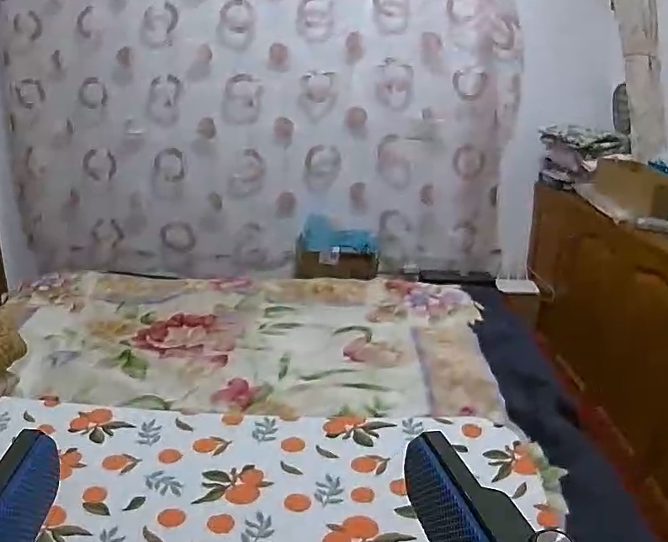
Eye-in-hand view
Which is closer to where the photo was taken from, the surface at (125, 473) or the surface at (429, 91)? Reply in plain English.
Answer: Of the surface at (125, 473) and the surface at (429, 91), the lower depth value goes to the surface at (125, 473).
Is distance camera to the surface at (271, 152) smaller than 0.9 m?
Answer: Nope
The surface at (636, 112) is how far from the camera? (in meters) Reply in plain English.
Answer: The range from the camera to the surface at (636, 112) is 1.87 m.
